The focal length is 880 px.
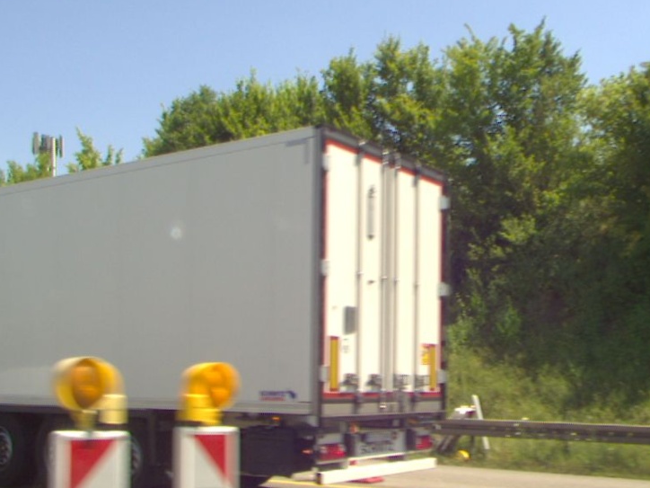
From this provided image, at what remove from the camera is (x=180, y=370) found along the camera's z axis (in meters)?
10.2

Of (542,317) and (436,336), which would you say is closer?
(436,336)

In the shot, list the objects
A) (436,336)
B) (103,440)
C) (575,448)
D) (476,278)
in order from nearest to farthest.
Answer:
(103,440) < (436,336) < (476,278) < (575,448)

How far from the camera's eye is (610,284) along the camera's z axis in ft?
73.0

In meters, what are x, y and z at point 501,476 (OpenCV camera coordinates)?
(2.82, 3.55, 13.61)

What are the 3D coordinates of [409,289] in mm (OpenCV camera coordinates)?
(918, 473, 9461)

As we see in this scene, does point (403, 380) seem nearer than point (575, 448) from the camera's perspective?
Yes

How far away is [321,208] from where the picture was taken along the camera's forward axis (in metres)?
9.16

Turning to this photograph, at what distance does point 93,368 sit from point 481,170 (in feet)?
17.6

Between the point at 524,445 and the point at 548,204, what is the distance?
37.7 feet

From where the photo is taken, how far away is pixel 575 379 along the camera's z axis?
19.6 metres

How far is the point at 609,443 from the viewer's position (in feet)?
47.3

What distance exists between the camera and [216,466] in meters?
3.91

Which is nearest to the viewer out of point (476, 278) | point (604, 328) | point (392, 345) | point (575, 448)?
point (392, 345)

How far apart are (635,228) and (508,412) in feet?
22.2

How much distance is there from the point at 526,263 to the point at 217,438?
2123 cm

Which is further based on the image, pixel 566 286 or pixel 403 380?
pixel 566 286

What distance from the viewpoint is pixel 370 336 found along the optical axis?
8.91 metres

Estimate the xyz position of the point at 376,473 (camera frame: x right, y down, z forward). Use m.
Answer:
(0.54, 2.30, 9.01)

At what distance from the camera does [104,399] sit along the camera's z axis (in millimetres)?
10868

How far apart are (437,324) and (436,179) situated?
157 cm

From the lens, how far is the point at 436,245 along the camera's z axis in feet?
32.7

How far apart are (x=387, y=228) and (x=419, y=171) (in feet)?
3.15
